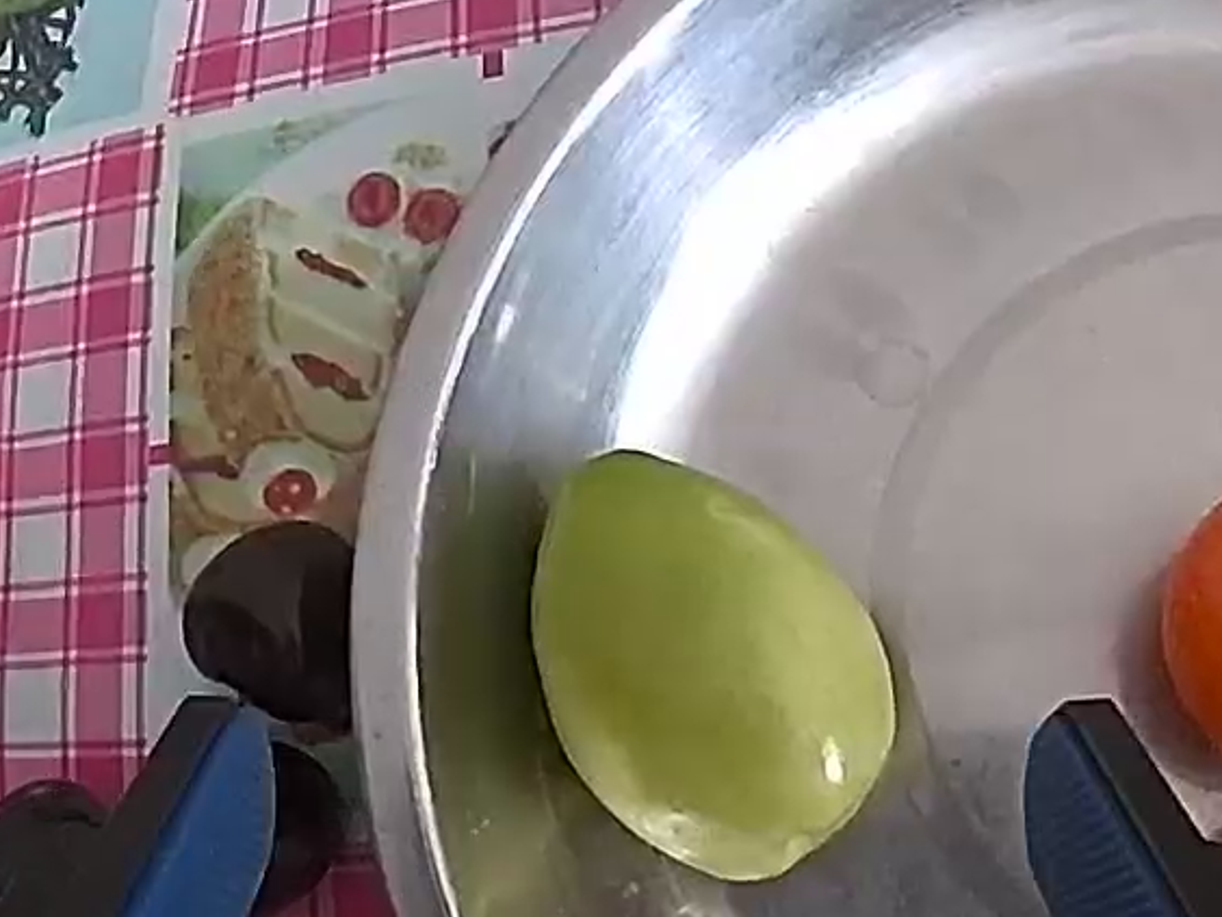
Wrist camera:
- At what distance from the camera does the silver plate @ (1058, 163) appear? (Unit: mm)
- The estimated depth of the silver plate @ (1058, 163) from the camera is 193 mm.
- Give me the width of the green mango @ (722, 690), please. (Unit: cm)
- The real width of the green mango @ (722, 690) is roughly 5.1 cm.
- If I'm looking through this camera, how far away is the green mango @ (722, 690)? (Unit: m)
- The distance from the camera to the green mango @ (722, 690) is 0.145 m.
